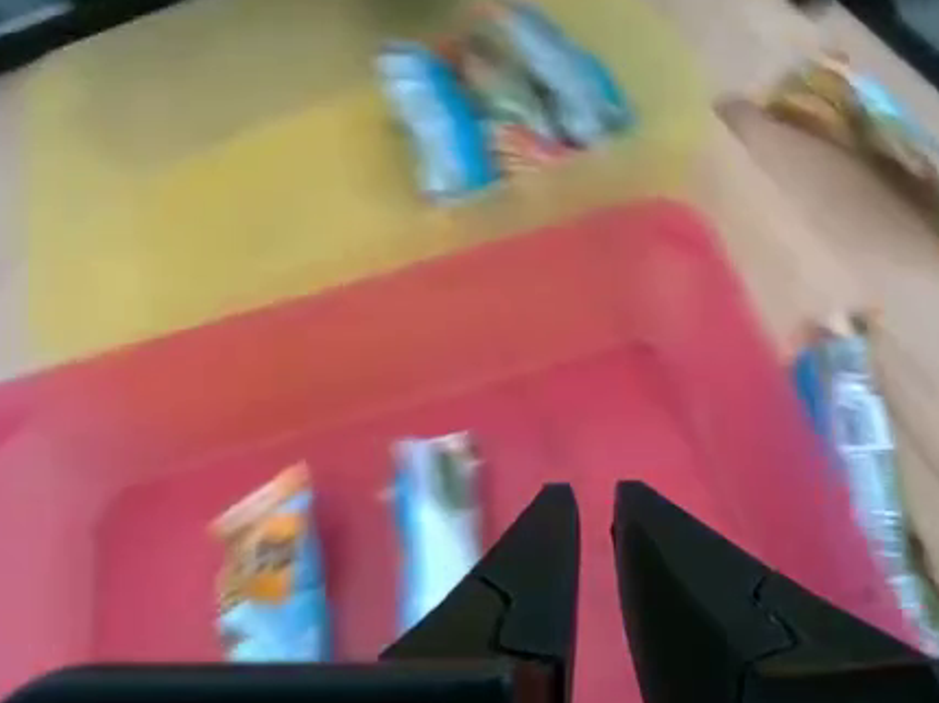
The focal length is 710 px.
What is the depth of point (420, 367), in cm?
28.5
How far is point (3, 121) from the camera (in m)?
0.44
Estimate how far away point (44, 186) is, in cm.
40.4
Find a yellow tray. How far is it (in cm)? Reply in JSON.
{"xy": [223, 199], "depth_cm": 37.0}
